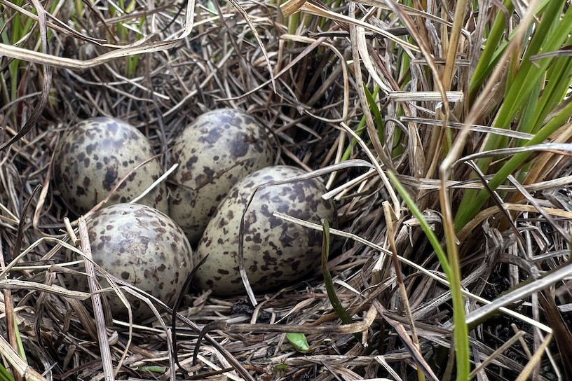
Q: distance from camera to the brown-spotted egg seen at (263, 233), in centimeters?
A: 20.9 cm.
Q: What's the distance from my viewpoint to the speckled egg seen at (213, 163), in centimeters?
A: 23.4 cm.
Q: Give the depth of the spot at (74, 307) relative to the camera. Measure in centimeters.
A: 17.4 cm.
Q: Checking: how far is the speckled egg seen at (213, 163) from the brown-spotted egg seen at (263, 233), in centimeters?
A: 3.3 cm.
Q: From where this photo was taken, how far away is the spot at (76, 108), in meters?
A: 0.266 m.
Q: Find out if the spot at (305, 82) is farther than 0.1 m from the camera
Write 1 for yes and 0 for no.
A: 1
